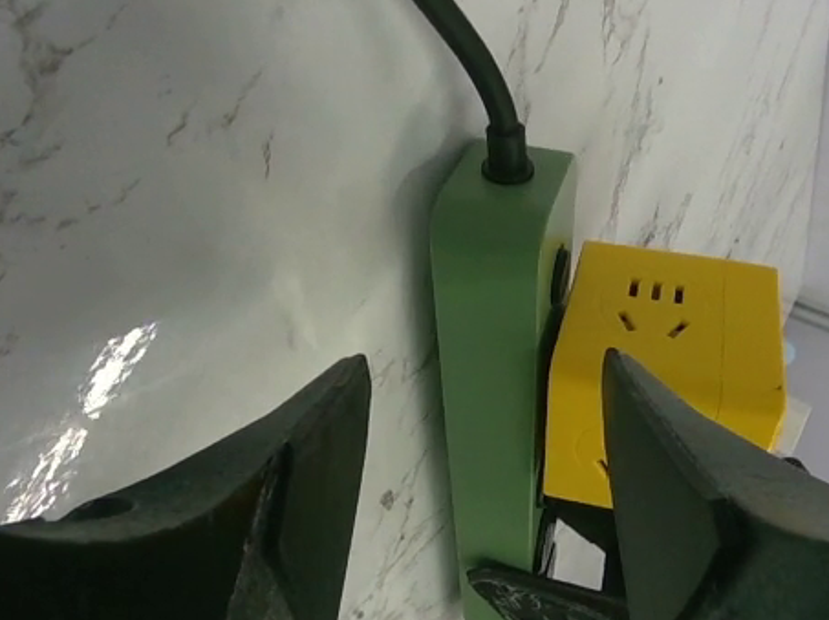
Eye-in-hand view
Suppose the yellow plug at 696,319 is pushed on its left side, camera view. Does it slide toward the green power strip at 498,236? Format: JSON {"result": "no"}
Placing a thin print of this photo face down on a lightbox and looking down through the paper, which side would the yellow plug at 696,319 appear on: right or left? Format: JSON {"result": "left"}
